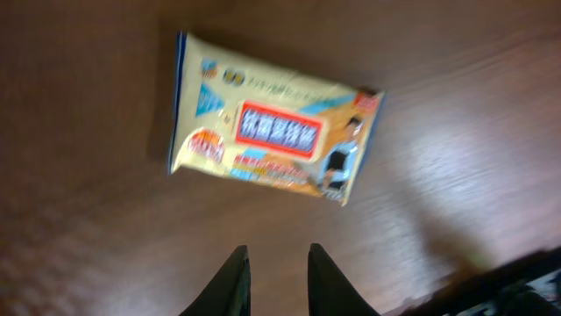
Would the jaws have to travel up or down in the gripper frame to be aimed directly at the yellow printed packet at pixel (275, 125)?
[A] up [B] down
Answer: B
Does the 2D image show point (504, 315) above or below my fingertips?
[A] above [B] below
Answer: B
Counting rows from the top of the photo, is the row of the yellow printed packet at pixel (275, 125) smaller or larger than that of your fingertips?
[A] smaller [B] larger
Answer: A
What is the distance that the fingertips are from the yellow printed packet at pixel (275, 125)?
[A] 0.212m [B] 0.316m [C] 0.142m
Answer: A
